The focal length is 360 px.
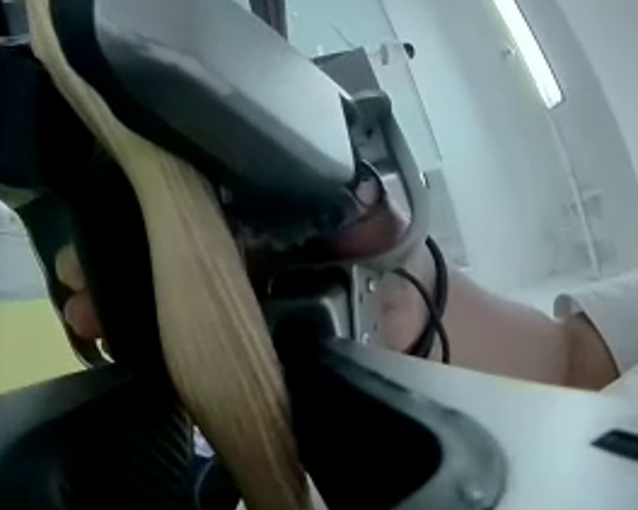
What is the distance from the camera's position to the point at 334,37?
3.36 meters

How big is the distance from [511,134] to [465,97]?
22.17 inches

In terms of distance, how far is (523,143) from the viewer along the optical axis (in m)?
3.30

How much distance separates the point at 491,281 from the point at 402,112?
1.80 meters

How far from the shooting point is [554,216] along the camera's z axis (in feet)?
11.03

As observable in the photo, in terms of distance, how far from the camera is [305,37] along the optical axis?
3.34m

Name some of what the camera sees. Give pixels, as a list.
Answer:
- handle [194, 296]

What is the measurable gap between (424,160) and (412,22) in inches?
58.70

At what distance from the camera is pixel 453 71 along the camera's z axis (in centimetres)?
331.2

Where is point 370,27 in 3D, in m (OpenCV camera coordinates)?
(0.636, -2.337, 3.375)

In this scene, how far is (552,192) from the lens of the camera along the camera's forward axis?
10.923 ft

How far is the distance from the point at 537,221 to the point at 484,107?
3.915ft

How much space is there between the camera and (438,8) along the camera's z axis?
325.4 cm

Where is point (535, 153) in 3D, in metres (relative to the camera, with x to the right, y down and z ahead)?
(2.111, -0.872, 3.286)

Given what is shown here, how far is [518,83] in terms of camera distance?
121.98 inches
